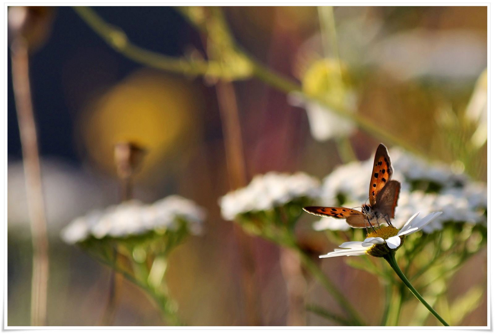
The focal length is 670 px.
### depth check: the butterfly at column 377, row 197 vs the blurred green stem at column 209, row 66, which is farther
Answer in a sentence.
That's the blurred green stem.

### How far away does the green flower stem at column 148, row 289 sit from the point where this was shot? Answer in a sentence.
I'd estimate 21.8cm.

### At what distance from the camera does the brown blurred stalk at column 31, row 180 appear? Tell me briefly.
Roughly 22.6cm from the viewpoint.

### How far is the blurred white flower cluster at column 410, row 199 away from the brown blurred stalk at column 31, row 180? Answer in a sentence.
My estimate is 12.4cm.

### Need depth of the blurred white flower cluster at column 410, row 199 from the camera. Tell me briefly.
Roughly 19.4cm.

